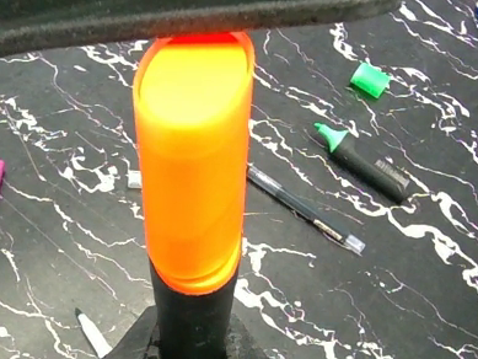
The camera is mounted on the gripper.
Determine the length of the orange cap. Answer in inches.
That's around 1.5 in.
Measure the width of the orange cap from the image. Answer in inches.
The orange cap: about 0.6 in.
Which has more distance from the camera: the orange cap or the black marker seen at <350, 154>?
It would be the black marker.
